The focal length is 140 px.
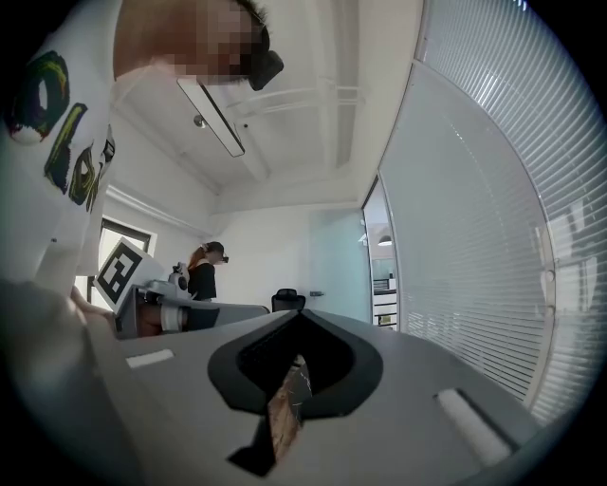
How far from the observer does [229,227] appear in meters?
2.641

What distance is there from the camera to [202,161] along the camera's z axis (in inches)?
87.42

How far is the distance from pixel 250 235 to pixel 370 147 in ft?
7.560

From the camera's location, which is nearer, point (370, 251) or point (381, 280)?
point (370, 251)

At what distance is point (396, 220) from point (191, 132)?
3108 millimetres

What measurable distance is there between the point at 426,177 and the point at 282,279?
7.032 feet

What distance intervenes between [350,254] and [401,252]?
105.9 cm

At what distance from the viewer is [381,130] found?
1089 mm

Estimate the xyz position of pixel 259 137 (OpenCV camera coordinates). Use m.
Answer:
(-0.757, -1.773, 2.063)

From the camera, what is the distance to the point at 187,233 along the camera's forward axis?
2318 millimetres

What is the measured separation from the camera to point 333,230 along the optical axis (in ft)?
7.446

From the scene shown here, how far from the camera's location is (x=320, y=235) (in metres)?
2.283

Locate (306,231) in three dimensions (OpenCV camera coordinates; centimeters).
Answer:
(4.9, -16.5, 234.1)

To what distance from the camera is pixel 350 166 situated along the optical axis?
2629 millimetres

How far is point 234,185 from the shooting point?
9.672 feet

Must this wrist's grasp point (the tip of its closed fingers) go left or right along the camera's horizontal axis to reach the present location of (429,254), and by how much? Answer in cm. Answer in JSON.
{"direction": "right", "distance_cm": 80.0}

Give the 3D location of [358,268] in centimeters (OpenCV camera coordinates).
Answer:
(82.0, 40.9, 206.4)

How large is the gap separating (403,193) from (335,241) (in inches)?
52.36

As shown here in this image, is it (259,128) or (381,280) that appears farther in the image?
(381,280)

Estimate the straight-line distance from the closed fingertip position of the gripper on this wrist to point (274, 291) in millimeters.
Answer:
2264

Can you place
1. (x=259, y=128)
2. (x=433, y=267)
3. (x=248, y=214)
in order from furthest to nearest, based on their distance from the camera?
(x=248, y=214)
(x=259, y=128)
(x=433, y=267)

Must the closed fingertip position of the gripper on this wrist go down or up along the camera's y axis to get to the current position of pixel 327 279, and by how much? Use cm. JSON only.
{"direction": "down", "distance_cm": 52.8}

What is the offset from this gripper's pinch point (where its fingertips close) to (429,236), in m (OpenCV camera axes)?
(0.792, -0.080, 0.620)

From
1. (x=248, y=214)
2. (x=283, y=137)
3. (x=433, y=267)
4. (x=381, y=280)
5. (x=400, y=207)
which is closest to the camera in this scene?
(x=433, y=267)

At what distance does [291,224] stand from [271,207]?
57.1cm

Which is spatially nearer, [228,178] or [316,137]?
[316,137]

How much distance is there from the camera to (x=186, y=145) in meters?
1.798
